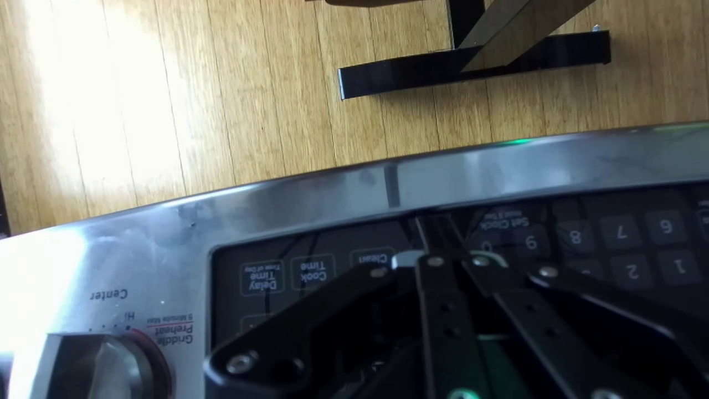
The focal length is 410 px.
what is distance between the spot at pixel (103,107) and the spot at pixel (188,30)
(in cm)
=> 31.1 cm.
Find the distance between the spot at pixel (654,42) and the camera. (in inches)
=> 40.4 in.
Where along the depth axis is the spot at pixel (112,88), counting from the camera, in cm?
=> 109.3 cm.
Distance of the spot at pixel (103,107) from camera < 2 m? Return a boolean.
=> True
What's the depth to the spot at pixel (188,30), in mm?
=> 1069 mm.
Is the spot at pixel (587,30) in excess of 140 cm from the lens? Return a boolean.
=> False
